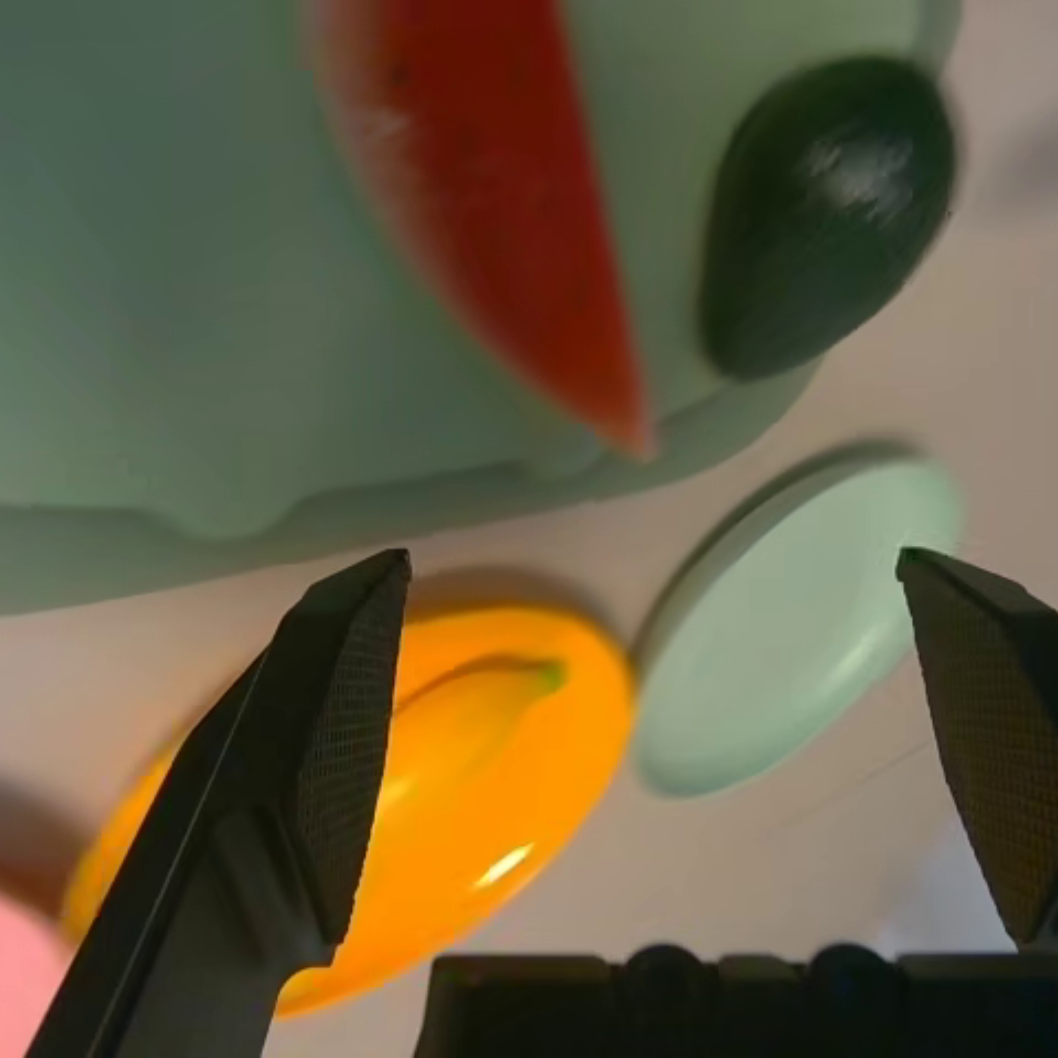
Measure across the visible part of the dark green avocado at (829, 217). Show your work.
Actual size ~ 7.9 cm
Edges: (807, 360), (855, 57)
Size in pixels = sqrt((855 - 807)**2 + (360 - 57)**2) = 307 px
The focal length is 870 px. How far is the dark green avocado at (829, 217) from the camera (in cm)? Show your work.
Depth = focal length * actual size / size in pixels = 870 * 7.9 / 307 = 22.4 cm
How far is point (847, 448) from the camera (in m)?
0.35
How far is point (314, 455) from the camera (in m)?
0.22
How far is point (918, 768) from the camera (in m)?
0.59
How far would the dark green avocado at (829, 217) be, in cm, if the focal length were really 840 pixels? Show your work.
Depth = focal length * actual size / size in pixels = 840 * 7.9 / 307 = 21.6 cm
